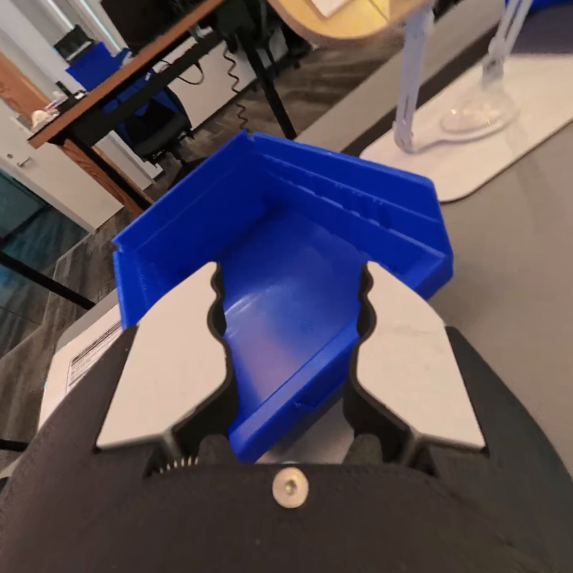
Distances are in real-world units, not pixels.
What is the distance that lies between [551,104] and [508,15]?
0.106 meters

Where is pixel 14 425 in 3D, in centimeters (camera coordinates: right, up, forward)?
(-179.3, -91.8, 193.6)

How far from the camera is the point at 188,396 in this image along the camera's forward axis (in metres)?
0.068

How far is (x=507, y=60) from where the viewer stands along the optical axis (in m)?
0.353

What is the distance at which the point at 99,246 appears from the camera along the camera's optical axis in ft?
10.585

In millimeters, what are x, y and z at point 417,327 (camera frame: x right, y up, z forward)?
(40, -13, 87)

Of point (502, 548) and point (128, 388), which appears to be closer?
point (502, 548)

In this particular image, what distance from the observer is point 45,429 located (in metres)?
0.062

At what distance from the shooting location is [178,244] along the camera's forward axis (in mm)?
386

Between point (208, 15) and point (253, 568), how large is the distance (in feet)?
5.709

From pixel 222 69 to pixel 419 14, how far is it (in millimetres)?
4568

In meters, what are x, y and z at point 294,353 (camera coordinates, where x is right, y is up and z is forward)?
(0.008, -0.061, 0.259)

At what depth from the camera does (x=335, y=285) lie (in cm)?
28.0

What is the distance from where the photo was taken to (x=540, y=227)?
0.719ft

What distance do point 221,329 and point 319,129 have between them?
493mm

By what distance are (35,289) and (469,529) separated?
4.438m

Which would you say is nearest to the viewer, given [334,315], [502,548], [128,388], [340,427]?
[502,548]

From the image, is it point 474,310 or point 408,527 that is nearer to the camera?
point 408,527

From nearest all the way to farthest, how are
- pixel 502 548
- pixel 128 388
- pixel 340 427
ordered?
pixel 502 548 → pixel 128 388 → pixel 340 427

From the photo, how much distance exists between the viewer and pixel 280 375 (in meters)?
0.254

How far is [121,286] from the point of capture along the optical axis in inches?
10.60

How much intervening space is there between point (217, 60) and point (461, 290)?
4682mm

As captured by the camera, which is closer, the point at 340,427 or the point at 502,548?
the point at 502,548
